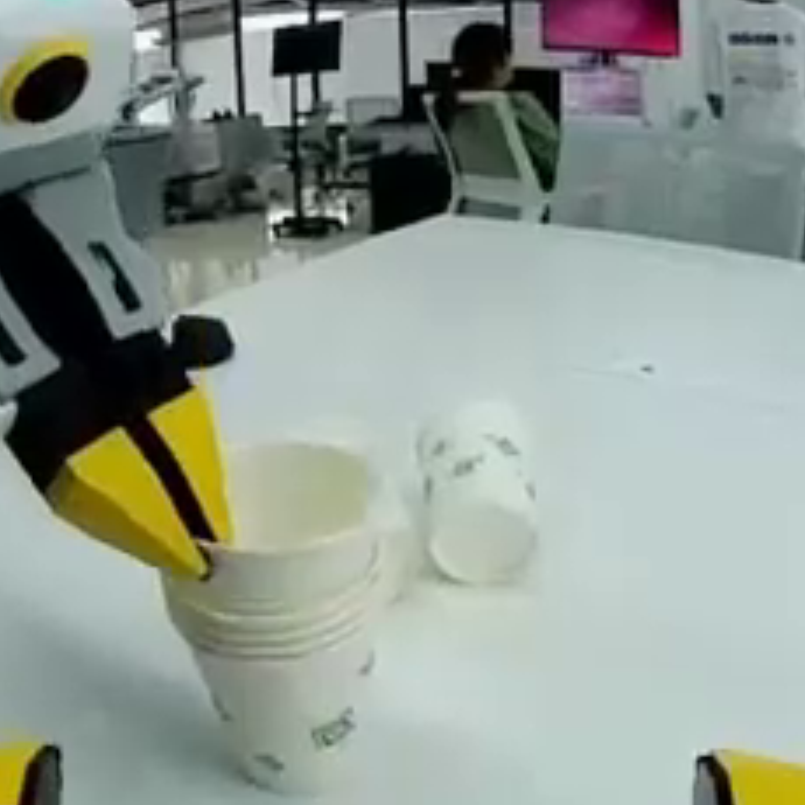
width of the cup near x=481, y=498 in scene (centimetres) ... 5
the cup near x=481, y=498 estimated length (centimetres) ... 10
